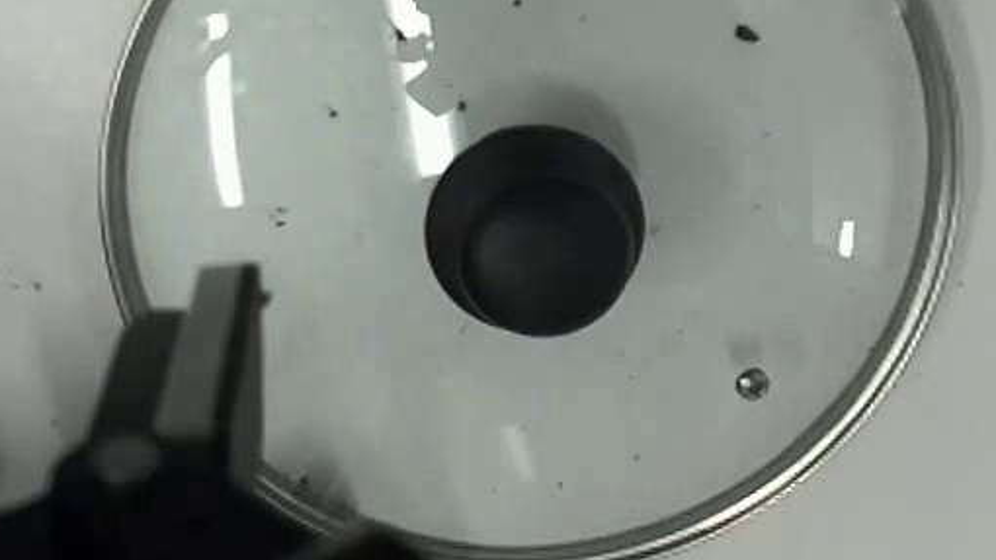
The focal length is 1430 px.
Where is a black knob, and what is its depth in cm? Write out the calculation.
Pixel: (536, 209)
Endpoints: (426, 231), (643, 231)
Span in the image = 643 - 426 = 217 px
Real span: about 5.7 cm
Depth = focal length * real span / span in the image = 1430 * 5.7 / 217 = 37.6 cm
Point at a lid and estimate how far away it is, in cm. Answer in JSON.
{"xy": [536, 92], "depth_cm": 41.3}
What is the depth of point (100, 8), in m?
0.410
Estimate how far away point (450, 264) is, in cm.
38.2
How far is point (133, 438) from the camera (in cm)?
11.8
